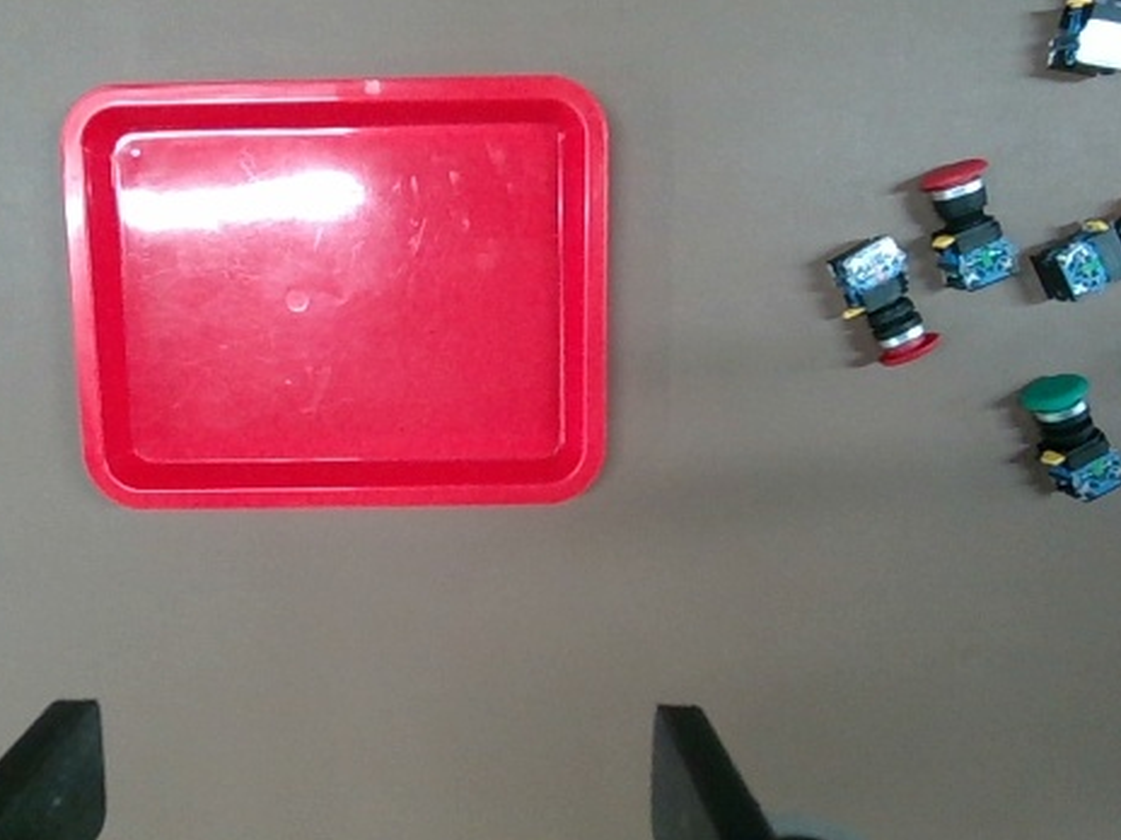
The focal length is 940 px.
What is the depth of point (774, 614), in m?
0.646
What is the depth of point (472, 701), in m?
0.656
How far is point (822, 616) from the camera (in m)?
0.646
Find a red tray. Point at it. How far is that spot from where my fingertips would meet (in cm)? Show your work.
Where the fingertips would meet: pixel (378, 762), depth ≈ 16.4 cm
Red tray: pixel (337, 293), depth ≈ 60.8 cm
Forward = object depth - fingertip depth = 60.8 - 16.4 = 44.4 cm
Right of the fingertips ≈ -5.5 cm
Down from the fingertips ≈ -13.7 cm
Total distance = √(forward² + right² + down²) = √(44.4² + (-5.5)² + (-13.7)²) = 46.8 cm
